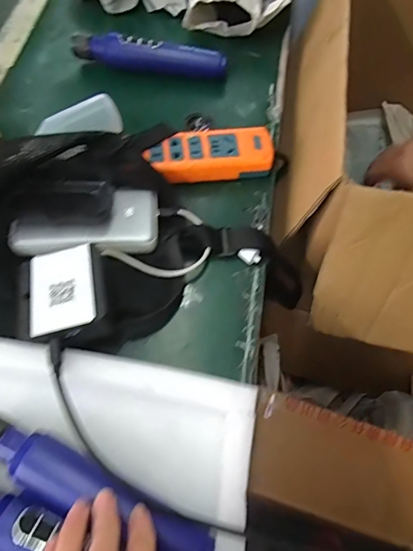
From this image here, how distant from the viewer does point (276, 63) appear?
54.7 centimetres

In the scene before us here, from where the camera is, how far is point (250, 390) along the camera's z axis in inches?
12.76

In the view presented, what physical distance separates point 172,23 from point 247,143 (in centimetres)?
27.6

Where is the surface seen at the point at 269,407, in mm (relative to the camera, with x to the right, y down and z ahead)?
(74, 154, 480)

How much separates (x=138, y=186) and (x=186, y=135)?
0.09 meters

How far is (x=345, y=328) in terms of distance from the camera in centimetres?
45.8

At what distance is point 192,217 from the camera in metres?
0.43

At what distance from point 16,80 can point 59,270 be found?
32.3cm

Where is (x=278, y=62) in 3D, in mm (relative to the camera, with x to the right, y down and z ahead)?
(97, -286, 552)

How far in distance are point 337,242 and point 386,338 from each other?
0.14 metres

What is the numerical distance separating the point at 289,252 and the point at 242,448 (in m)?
0.25

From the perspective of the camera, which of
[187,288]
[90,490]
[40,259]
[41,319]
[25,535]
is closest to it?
[25,535]

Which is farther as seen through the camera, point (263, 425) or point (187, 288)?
point (263, 425)

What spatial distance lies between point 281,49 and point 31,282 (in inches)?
17.85

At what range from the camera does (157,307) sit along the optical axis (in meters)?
0.40

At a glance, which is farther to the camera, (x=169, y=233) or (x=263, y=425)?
(x=263, y=425)

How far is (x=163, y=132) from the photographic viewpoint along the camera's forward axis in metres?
0.44

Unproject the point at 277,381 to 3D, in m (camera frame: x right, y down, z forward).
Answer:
(0.103, 0.154, 0.598)

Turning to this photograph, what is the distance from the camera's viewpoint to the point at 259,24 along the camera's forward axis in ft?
1.77

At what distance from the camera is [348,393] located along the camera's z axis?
69.7 centimetres

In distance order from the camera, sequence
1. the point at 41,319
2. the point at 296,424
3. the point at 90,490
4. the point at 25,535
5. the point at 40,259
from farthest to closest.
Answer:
the point at 296,424
the point at 40,259
the point at 41,319
the point at 90,490
the point at 25,535

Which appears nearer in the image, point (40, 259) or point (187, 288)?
point (40, 259)

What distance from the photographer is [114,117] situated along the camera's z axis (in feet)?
1.51
